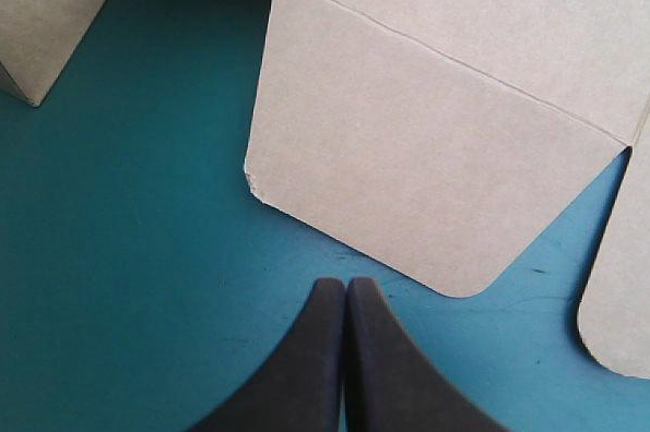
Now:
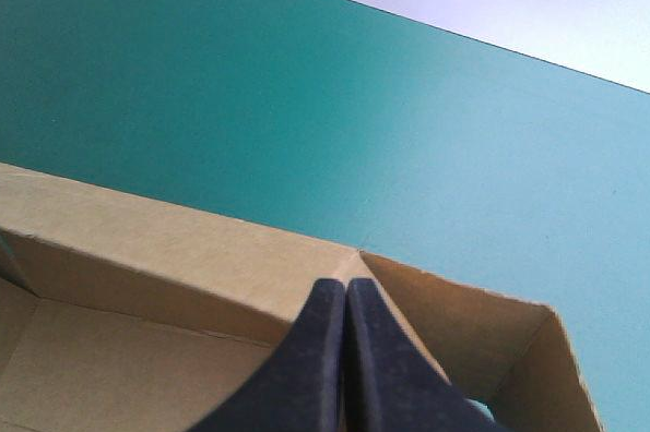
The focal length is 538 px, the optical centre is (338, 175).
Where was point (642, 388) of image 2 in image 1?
out of view
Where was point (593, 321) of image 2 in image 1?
out of view
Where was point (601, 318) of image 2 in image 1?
out of view
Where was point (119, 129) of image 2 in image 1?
out of view
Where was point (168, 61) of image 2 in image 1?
out of view
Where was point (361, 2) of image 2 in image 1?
out of view
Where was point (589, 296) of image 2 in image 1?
out of view
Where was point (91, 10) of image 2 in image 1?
out of view
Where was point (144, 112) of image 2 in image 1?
out of view
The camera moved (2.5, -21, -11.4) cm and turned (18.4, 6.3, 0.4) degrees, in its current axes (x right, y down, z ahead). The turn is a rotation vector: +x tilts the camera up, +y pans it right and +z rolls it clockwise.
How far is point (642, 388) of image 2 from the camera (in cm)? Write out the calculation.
Same point in image 1: out of view, so can't triangulate
Depth: about 43.4 cm
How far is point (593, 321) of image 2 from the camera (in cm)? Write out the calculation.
Same point in image 1: out of view, so can't triangulate
Depth: about 46.2 cm
